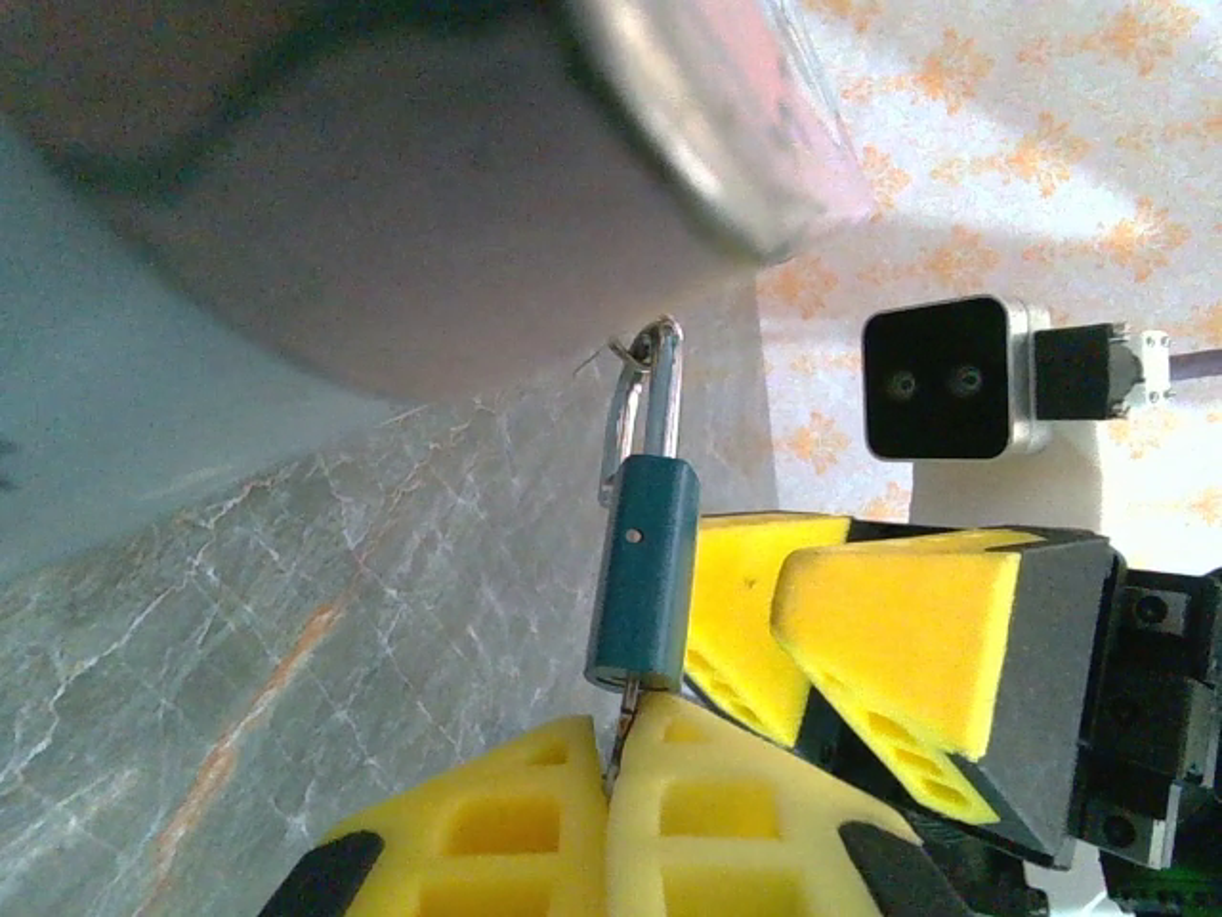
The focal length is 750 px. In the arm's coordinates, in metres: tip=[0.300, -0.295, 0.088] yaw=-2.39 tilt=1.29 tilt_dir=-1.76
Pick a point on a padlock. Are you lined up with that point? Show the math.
Padlock: pixel (646, 574)
Going straight down, the gripper lands at: (174, 705)
Error right in the image ≈ -0.011 m (measured parallel to the ground, though from here the point appears right of the landing spot)
Error up in the image ≈ 0.020 m
Image right, in the arm's axes = (cos(yaw), sin(yaw)) = (cos(-2.39), sin(-2.39)) = (-0.731, -0.683)
Image up, in the arm's axes = (-sin(yaw), cos(yaw)) = (0.683, -0.731)
Move = error right * image right + error up * image up = -0.011 * (-0.731, -0.683) + 0.020 * (0.683, -0.731) = (0.022, -0.007) m
Target = tip + move = (0.300, -0.295) + (0.022, -0.007) = (0.322, -0.302) m
Length of the move = sqrt(0.022^2 + (-0.007)^2) = 0.023 m
Lined up (within 0.02 m)? 0.023 >= 0.02, so no
